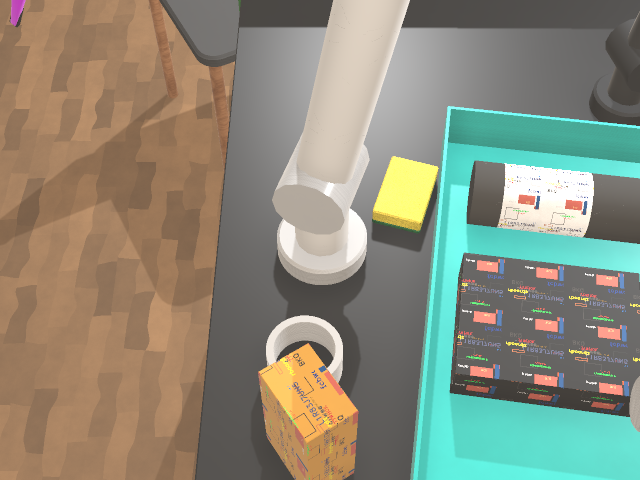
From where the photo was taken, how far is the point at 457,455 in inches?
41.46

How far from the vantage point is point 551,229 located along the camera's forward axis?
119.5cm

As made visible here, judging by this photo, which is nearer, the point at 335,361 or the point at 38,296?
the point at 335,361

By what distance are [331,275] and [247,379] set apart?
0.176 m

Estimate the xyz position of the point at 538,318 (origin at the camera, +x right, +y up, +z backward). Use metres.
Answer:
(0.267, -0.096, -1.092)

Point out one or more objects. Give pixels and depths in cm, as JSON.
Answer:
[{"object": "box", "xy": [309, 417], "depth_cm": 89.9}]

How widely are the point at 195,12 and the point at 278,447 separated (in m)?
1.102

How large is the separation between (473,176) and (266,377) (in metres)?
0.452

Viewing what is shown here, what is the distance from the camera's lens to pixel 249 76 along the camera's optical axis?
4.667 ft

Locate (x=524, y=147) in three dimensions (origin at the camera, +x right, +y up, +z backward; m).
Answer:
(0.303, 0.137, -1.320)

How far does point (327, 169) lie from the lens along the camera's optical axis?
1.028 meters

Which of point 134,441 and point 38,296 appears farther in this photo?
point 38,296

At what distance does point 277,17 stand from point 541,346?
74.4 cm

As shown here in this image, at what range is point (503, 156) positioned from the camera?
1319mm

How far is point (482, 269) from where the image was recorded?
1.131 meters

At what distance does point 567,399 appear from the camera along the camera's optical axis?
106.5cm

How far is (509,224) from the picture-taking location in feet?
3.935

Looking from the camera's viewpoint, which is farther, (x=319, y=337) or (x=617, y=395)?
(x=319, y=337)
